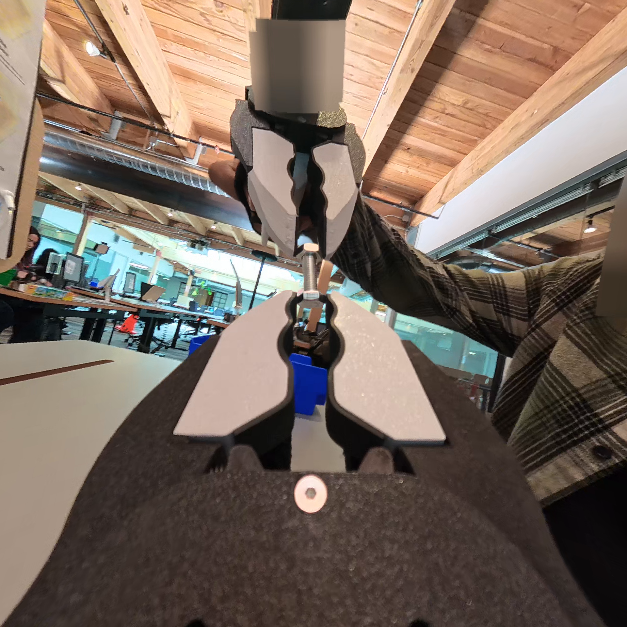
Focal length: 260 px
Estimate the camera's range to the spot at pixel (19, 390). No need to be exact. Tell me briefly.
Close to 1 ft.

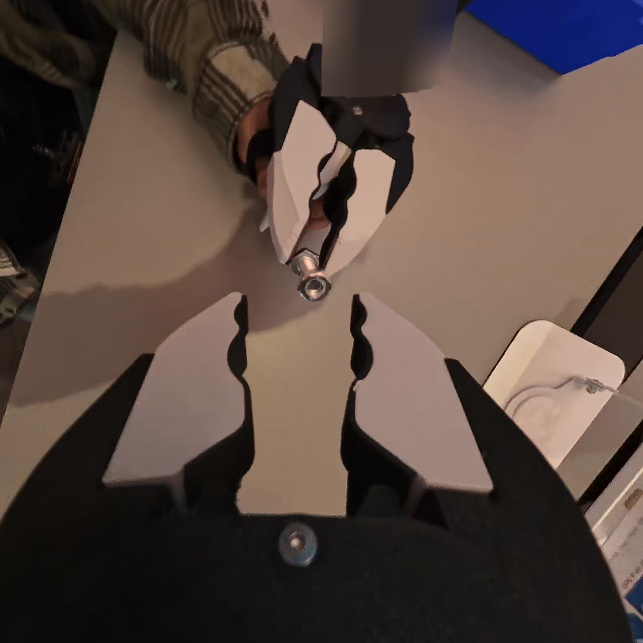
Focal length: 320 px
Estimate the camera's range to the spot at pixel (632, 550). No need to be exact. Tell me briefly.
Close to 1 ft.

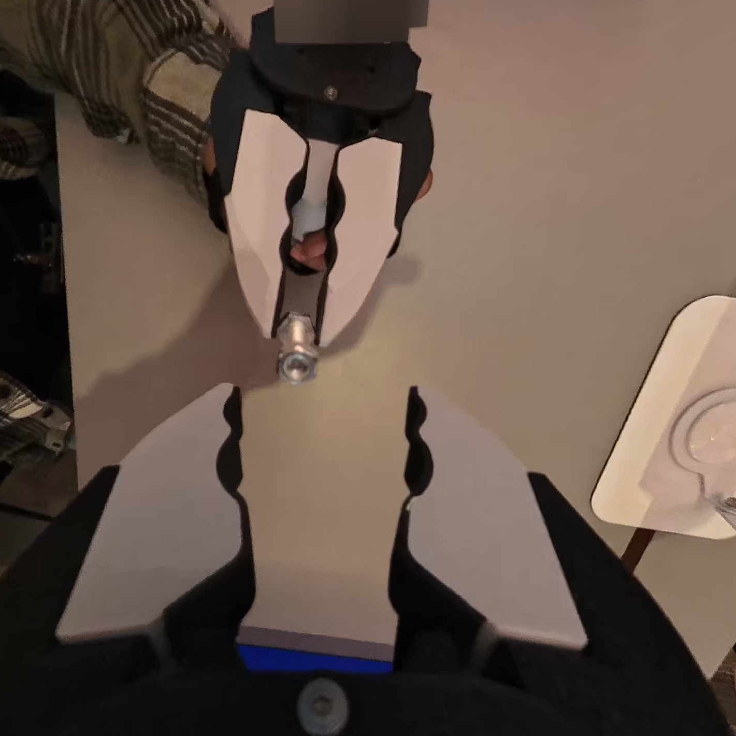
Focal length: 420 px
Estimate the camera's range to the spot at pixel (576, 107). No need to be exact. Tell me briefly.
Close to 1 ft.

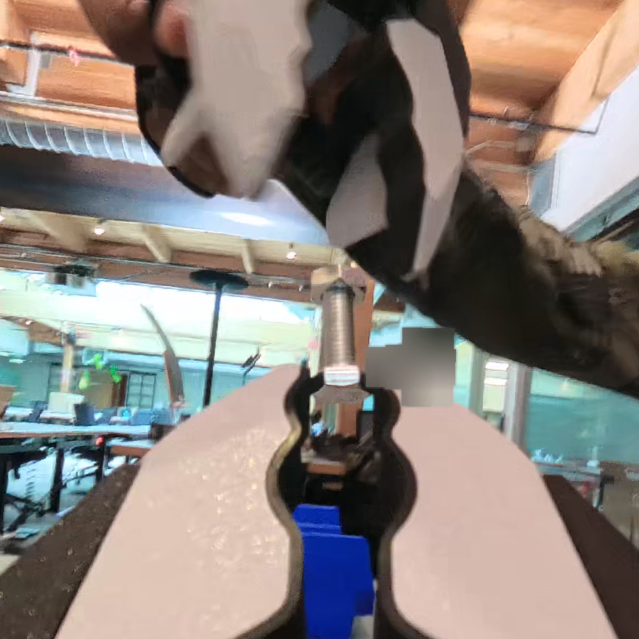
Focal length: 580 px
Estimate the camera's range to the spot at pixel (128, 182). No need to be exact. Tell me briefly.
Close to 15 ft.

